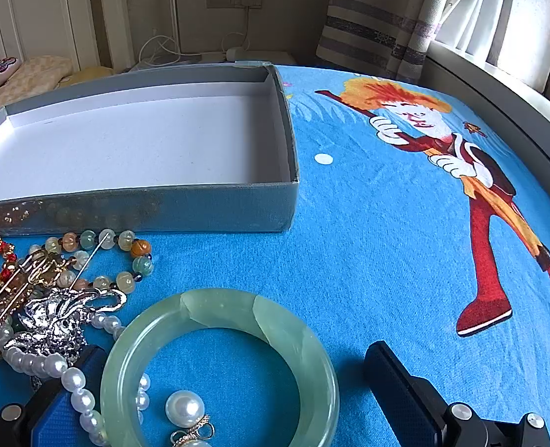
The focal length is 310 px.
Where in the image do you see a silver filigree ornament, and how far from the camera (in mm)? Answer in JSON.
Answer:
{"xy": [58, 318], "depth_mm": 97}

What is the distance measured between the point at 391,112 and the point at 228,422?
0.293 metres

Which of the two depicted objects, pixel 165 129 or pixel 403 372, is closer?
pixel 403 372

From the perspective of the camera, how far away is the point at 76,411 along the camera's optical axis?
67mm

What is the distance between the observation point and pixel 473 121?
31.4 centimetres

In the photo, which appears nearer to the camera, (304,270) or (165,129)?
(304,270)

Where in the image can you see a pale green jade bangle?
(221, 402)

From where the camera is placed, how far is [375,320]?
123 mm

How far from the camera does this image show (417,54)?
1.442 ft

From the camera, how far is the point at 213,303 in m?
0.099

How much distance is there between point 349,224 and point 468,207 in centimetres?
10.3

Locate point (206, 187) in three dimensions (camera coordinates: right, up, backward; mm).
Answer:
(-28, 15, -125)

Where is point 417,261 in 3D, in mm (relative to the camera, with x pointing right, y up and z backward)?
(76, -18, -148)

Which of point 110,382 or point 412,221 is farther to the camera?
point 412,221

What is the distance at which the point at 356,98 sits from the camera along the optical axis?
0.951ft

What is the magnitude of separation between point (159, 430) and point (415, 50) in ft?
1.958

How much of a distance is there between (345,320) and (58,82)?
3.491 ft

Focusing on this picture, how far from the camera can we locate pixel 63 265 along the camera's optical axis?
0.382 ft

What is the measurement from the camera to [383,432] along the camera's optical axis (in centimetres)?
9.0
